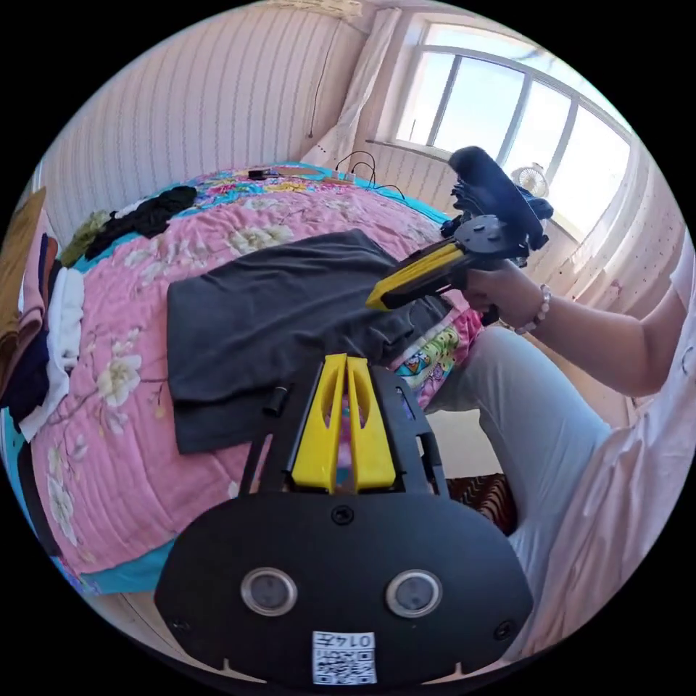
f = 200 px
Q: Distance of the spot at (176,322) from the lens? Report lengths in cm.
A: 23.7 cm.
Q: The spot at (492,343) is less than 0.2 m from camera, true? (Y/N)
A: N.
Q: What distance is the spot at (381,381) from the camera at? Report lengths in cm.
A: 10.0 cm.
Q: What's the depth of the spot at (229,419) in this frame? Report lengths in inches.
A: 7.9 in.
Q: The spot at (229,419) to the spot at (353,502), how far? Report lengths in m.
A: 0.210 m.
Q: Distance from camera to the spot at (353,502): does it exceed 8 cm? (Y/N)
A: N.
